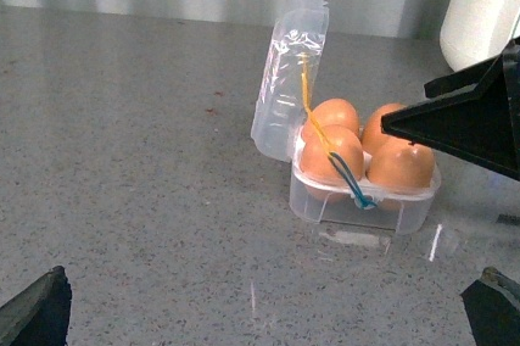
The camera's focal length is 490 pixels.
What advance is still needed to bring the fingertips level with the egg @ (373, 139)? 241 mm
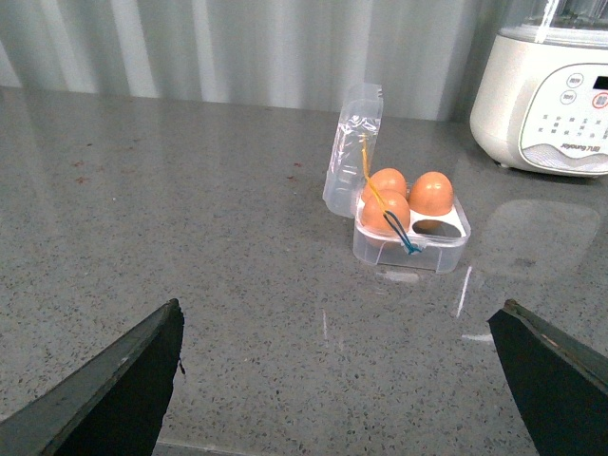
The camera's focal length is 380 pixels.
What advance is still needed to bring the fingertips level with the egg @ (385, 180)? 249 mm
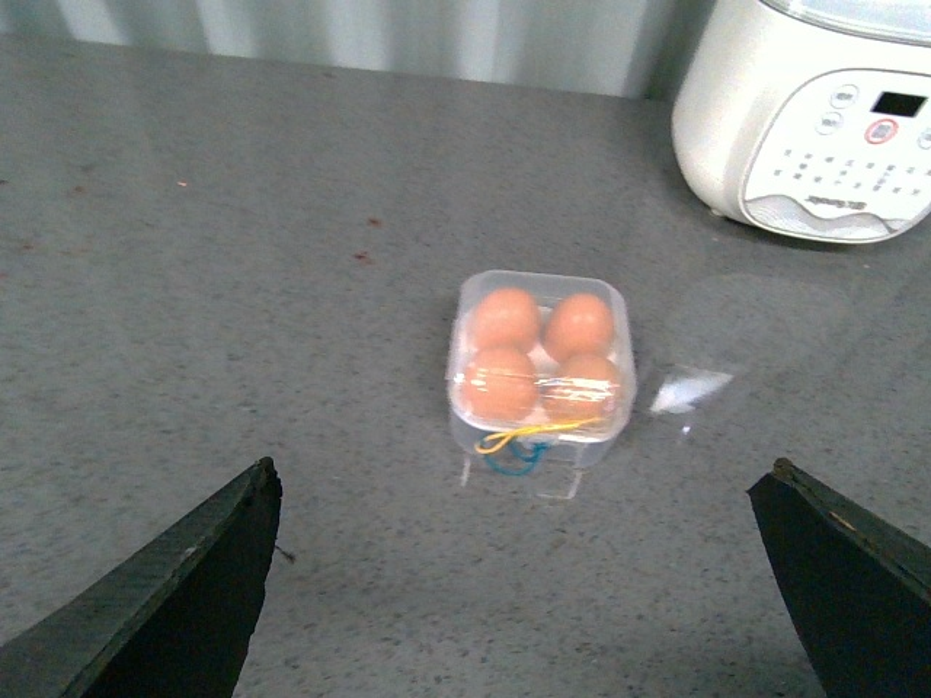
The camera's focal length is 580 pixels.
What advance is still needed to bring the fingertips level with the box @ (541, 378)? 181 mm
